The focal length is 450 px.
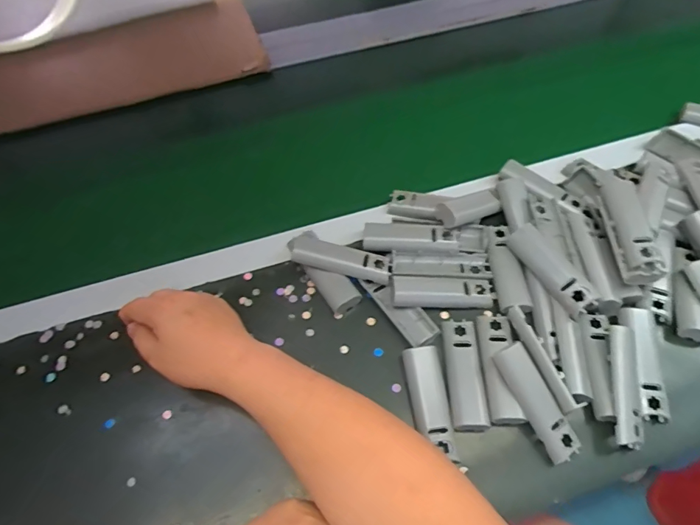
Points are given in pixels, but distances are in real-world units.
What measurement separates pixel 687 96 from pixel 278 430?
117.5cm

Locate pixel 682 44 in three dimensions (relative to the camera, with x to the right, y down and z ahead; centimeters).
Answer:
(73.6, -48.2, 99.2)

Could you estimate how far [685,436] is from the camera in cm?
41.1

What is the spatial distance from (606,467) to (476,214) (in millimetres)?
271

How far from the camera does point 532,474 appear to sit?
395mm

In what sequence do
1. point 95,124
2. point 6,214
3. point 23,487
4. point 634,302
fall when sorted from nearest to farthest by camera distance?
1. point 23,487
2. point 634,302
3. point 95,124
4. point 6,214

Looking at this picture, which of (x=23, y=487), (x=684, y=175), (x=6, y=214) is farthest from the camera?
(x=6, y=214)

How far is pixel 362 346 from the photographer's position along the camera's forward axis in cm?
45.2

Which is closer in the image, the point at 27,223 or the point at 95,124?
the point at 95,124

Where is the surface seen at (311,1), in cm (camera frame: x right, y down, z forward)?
(-8.8, -59.2, 101.9)

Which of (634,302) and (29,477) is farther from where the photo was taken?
(634,302)

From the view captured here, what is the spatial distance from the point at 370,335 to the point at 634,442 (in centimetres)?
24.8

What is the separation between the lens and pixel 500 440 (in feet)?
1.35

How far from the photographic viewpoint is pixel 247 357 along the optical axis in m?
0.39

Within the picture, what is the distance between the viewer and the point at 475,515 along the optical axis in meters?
0.30

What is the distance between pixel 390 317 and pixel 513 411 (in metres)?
0.14

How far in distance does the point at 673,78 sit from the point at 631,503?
1.02 m

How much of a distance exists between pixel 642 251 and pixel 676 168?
6.90 inches

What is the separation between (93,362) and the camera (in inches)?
17.37

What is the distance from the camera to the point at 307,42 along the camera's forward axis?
2.360 feet

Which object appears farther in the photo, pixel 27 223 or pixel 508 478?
pixel 27 223

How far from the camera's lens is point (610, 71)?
102.6 centimetres

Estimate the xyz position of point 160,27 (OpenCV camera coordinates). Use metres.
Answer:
(-0.319, -0.395, 0.755)
